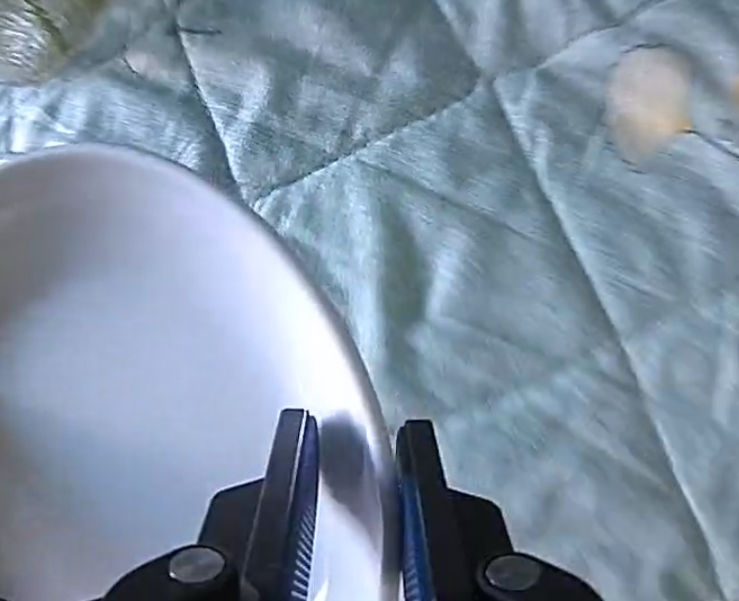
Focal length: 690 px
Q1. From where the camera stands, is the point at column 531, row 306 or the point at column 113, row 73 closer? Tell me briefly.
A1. The point at column 531, row 306 sits closer.

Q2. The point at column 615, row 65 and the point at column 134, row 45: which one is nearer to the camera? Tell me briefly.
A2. The point at column 615, row 65 is in front.

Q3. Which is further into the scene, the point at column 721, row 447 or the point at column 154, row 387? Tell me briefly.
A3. Looks like the point at column 721, row 447.

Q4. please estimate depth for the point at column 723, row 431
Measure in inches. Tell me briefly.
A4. Close to 7.9 inches.

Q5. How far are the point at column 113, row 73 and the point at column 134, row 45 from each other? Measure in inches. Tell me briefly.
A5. About 0.6 inches apart.

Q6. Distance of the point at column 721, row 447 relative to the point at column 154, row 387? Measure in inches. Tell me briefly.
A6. ~6.8 inches

